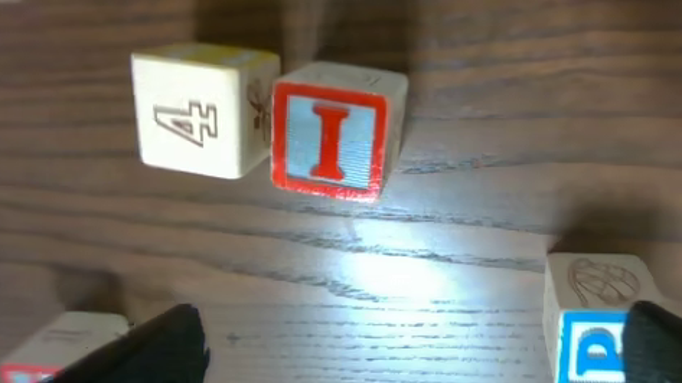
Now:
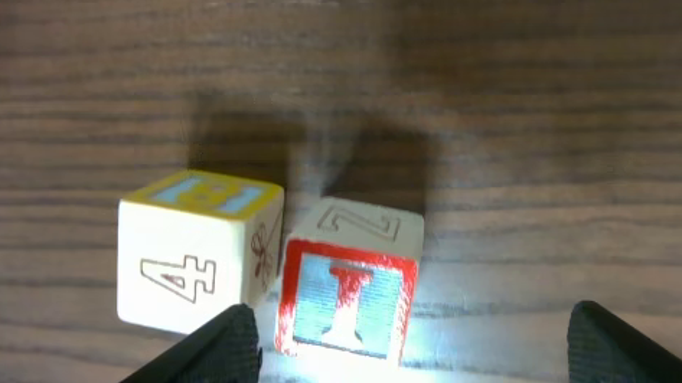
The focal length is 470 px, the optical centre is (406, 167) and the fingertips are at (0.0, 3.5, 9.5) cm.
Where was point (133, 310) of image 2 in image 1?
[154, 155]
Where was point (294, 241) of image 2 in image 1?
[280, 84]
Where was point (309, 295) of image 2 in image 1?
[297, 135]
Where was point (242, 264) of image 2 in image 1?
[239, 110]
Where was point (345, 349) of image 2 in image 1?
[330, 183]
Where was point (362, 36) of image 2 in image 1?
out of view
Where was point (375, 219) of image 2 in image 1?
[358, 74]
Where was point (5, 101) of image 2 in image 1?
out of view
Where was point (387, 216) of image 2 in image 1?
[370, 73]
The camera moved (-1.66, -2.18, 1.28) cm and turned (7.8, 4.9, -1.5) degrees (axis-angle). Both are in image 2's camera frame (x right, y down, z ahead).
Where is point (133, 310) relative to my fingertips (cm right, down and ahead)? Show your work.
In image 1: (154, 155)
Lens distortion: small
Without the rotation = (154, 155) rotated by (-7.8, -4.9, 1.5) degrees = (98, 213)
Disparity in y = 213 - 310 = -97 px
Pixels from centre = 213 - 167 = 46 px
Depth = (focal length × move down - pixels from centre × move ahead) / disparity = (470 × (-2.18) - 46 × 1.28) / (-97) = (-1024.6 - 58.88) / (-97) = -1083.48 / (-97) = 11.2 cm
Right of the camera = (x - centre x) × depth / focal length = (133 - 406) × 11.2 / 470 = -6.5 cm
Down from the camera = (y - centre y) × depth / focal length = (310 - 167) × 11.2 / 470 = 3.4 cm
From the fingertips = (right, down, depth) - fingertips = (-6.5, 3.4, 11.2) - (0.0, 3.5, 9.5) = (-6.5, -0.1, 1.7) cm
Would closing now pinch that exact spot? no
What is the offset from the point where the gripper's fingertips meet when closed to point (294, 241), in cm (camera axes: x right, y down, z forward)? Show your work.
In image 1: (280, 84)
Lens distortion: small
Without the rotation = (280, 84) rotated by (-7.8, -4.9, 1.5) degrees = (239, 144)
Disparity in y = 144 - 241 = -97 px
Pixels from centre = 144 - 167 = -23 px
Depth = (focal length × move down - pixels from centre × move ahead) / disparity = (470 × (-2.18) - (-23) × 1.28) / (-97) = (-1024.6 - (-29.44)) / (-97) = -995.16 / (-97) = 10.3 cm
Right of the camera = (x - centre x) × depth / focal length = (294 - 406) × 10.3 / 470 = -2.5 cm
Down from the camera = (y - centre y) × depth / focal length = (241 - 167) × 10.3 / 470 = 1.6 cm
From the fingertips = (right, down, depth) - fingertips = (-2.5, 1.6, 10.3) - (0.0, 3.5, 9.5) = (-2.5, -1.9, 0.8) cm
Would closing now pinch that exact spot? maybe
